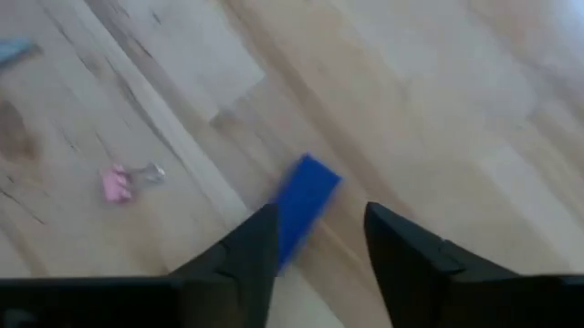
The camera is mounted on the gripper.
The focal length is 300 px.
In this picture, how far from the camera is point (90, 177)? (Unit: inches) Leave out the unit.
5.3
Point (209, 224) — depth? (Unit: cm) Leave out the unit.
12.9
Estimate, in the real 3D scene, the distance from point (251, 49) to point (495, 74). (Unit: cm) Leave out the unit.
10.8
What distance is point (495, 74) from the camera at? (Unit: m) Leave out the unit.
0.128
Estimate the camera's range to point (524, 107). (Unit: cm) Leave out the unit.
12.7
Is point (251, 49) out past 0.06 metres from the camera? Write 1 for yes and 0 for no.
1
